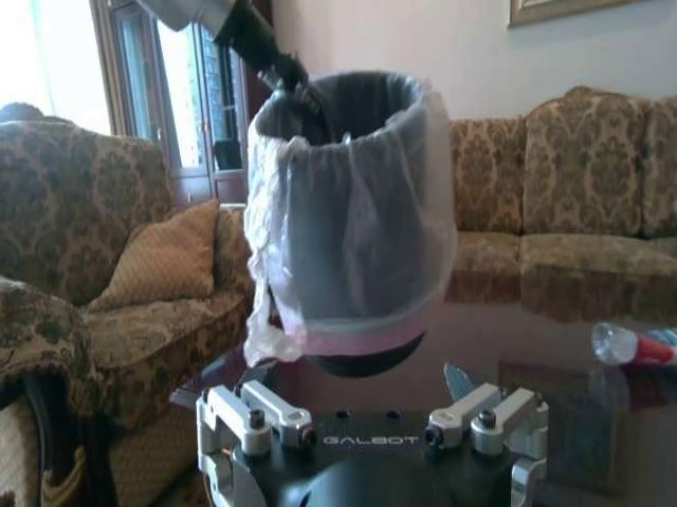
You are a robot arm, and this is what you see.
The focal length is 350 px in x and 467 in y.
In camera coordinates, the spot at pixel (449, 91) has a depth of 238 cm.
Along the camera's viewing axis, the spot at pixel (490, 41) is 225 cm out.
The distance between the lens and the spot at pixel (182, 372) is 112 cm.
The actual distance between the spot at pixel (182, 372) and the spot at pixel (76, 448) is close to 30 cm.
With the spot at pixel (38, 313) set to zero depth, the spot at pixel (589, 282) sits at 30 cm.
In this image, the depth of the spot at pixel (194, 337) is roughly 116 cm.
